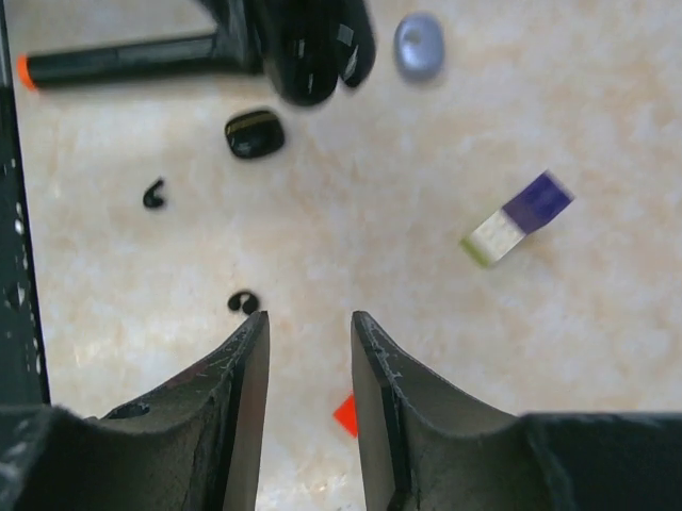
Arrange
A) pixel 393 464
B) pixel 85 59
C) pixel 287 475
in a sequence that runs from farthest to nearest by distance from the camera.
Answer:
pixel 85 59 > pixel 287 475 > pixel 393 464

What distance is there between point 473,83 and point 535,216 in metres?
0.17

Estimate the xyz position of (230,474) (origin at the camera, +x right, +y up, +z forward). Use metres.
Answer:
(-0.019, -0.037, 0.077)

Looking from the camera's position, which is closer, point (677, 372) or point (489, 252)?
point (489, 252)

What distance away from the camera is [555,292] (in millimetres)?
429

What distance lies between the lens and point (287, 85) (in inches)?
7.02

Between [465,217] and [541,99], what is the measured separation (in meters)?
0.15

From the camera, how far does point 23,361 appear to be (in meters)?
0.38

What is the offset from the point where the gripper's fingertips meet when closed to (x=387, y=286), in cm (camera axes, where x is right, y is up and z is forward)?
(5.1, -0.7, 27.1)

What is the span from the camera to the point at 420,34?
0.44 meters

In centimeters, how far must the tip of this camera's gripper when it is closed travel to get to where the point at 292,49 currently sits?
10.3

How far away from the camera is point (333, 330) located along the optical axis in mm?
409

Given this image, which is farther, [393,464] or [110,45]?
[110,45]

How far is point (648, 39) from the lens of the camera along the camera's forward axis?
19.18 inches

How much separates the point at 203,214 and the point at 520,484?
0.41m

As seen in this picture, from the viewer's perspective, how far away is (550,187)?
363 millimetres

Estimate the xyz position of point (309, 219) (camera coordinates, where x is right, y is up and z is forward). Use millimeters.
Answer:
(-29, 33, 426)

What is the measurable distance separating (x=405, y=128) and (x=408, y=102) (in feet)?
0.09

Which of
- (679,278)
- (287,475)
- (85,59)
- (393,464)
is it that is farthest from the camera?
(679,278)

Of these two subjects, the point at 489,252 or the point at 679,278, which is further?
the point at 679,278

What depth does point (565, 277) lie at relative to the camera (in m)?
0.43

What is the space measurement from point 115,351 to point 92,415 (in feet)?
0.18

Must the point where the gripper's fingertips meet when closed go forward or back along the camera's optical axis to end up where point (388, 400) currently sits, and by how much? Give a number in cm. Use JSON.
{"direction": "back", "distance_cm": 6.8}

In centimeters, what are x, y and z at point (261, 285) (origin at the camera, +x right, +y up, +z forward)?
(-7.2, -2.7, 41.2)

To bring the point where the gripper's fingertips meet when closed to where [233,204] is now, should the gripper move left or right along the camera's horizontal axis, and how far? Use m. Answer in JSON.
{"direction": "left", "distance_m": 0.090}

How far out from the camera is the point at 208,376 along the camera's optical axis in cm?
9.1

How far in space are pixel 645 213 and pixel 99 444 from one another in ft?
1.71
